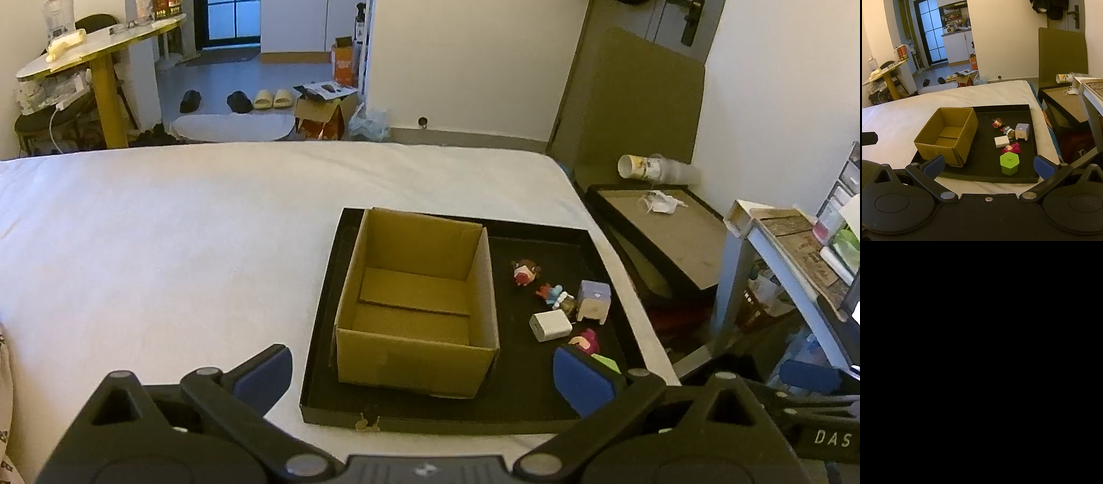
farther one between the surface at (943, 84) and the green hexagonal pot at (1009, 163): the surface at (943, 84)
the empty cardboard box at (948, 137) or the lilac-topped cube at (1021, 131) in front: the lilac-topped cube
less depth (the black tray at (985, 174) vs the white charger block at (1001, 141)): the black tray
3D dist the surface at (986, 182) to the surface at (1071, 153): 55.9cm
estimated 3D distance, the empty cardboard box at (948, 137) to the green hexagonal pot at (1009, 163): 26.7cm
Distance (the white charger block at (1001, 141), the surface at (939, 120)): 25.7cm
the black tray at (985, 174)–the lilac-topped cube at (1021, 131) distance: 18.2cm
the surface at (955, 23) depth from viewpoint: 237.2cm
